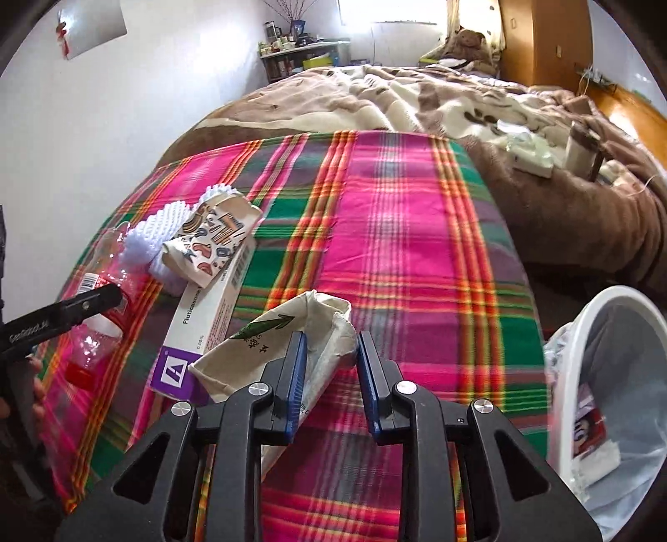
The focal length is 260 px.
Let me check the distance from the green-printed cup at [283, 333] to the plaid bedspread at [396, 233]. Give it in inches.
Roughly 4.7 in in a straight line.
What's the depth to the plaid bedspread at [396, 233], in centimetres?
19.1 cm, roughly.
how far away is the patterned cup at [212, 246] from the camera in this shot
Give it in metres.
0.164 m.
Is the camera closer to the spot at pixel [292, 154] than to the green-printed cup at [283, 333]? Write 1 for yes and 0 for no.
0
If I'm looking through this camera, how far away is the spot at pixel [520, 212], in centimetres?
That's 34.3 cm.
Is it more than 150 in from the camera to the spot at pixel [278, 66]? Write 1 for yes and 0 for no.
0
